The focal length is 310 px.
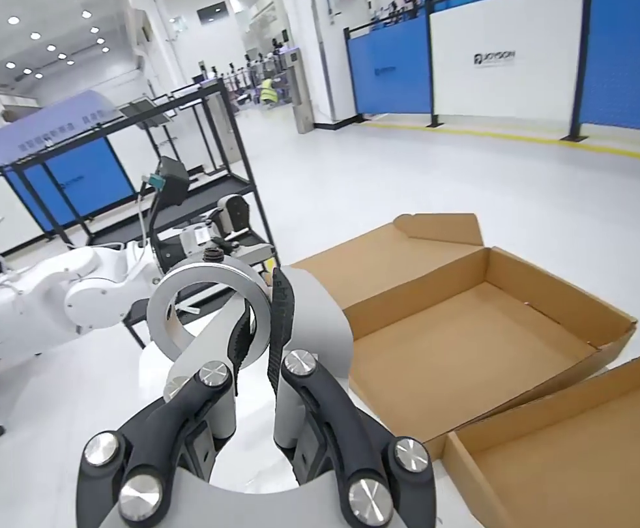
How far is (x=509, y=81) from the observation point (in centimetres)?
294.7

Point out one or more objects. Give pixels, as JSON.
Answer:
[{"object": "metal ring", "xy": [160, 318]}]

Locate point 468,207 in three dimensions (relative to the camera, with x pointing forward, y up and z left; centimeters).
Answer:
(212.6, 35.2, -92.6)

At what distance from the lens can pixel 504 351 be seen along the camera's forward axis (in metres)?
0.46

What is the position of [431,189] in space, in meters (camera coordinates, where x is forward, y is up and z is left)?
(2.449, 0.543, -0.795)

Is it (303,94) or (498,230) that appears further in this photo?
(303,94)

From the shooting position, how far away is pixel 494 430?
1.111 ft

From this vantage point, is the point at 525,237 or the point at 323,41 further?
the point at 323,41

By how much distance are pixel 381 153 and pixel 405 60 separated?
119.6 cm

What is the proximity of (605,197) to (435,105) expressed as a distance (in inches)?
87.93

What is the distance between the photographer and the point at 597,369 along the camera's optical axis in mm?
360

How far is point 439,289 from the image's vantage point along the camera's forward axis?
54.6 centimetres

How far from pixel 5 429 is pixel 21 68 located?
549.0 centimetres

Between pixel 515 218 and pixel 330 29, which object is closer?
pixel 515 218

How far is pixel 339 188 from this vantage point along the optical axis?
111.17 inches

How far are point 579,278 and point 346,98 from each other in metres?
3.76

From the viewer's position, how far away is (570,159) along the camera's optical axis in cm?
236.9

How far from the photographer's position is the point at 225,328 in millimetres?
106
